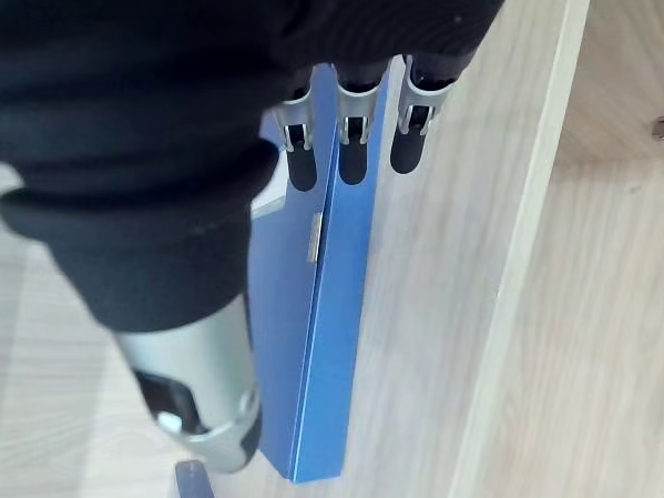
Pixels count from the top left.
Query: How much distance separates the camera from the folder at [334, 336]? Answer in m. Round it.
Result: 0.21 meters
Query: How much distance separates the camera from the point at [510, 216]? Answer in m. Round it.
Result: 0.16 meters
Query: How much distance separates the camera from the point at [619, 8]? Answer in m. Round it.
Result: 0.22 meters
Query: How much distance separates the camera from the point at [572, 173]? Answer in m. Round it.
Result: 0.47 meters
